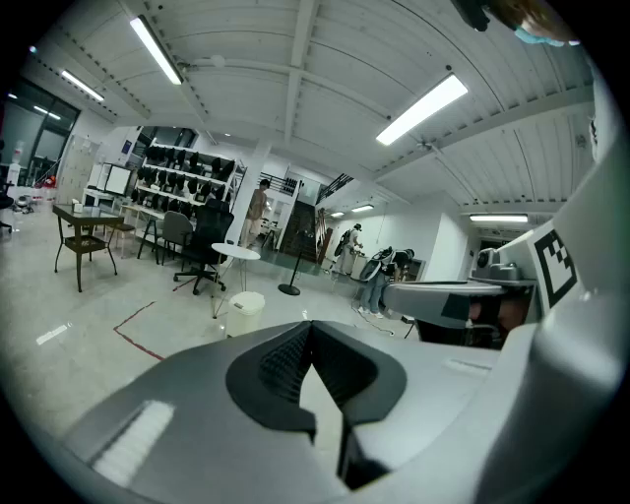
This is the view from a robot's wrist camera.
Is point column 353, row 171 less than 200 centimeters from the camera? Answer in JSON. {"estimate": false}
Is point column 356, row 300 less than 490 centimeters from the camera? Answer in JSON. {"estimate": true}
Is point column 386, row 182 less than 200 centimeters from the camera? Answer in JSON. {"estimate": false}
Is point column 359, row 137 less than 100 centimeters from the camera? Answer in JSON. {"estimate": false}
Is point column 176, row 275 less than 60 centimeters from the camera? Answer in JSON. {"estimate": false}
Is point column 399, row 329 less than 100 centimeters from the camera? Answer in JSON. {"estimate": false}
